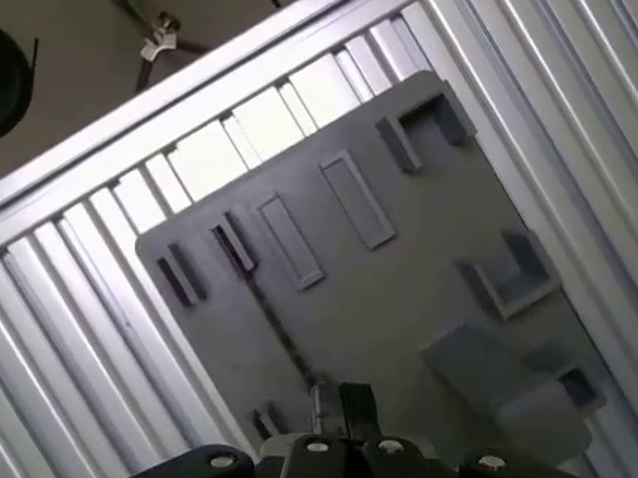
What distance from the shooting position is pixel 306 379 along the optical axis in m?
0.350

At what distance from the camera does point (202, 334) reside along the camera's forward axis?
1.141ft

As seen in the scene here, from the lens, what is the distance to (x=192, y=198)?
354mm

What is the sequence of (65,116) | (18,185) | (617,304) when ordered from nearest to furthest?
(18,185), (617,304), (65,116)

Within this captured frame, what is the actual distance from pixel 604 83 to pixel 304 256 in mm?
210

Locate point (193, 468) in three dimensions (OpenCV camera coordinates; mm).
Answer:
(-22, 40, 103)

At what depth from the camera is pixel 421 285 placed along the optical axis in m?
0.354

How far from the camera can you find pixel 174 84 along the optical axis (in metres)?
0.348

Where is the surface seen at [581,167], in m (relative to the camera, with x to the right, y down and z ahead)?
(0.159, -0.044, 0.364)

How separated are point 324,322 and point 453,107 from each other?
0.142 metres

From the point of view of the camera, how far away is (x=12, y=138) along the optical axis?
3.597 ft

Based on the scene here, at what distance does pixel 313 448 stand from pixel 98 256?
0.271 metres

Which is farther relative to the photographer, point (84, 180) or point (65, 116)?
point (65, 116)

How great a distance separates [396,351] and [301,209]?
10.1 centimetres

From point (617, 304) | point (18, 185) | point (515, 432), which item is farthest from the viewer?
point (617, 304)

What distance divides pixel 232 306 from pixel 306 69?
0.148 metres

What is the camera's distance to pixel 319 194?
1.136 ft

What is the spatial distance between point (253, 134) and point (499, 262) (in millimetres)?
165

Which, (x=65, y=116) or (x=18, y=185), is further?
(x=65, y=116)

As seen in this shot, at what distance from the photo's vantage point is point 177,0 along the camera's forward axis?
1098 mm

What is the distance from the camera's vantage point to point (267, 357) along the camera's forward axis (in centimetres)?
35.1

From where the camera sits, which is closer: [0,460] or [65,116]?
[0,460]

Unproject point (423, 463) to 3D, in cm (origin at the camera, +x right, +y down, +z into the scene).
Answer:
(1.8, 4.0, 10.7)
